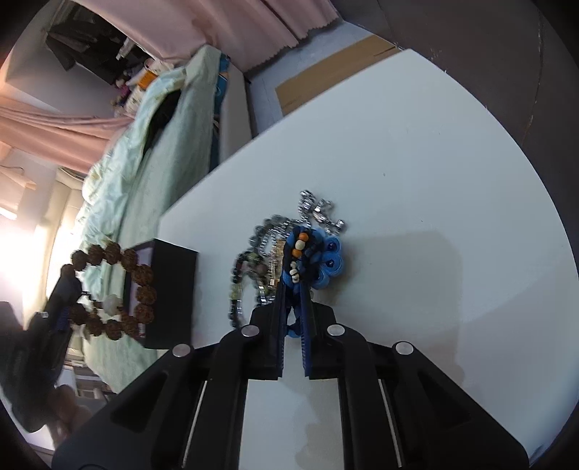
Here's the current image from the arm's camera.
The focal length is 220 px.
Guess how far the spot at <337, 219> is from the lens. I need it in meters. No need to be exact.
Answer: 0.16 m
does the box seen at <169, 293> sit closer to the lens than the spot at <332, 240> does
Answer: no
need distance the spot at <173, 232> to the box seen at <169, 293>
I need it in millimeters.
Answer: 127 mm
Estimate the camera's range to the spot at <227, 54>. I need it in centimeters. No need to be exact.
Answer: 109 cm
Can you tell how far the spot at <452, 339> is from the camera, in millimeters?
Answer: 90 mm
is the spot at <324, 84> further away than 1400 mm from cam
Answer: no
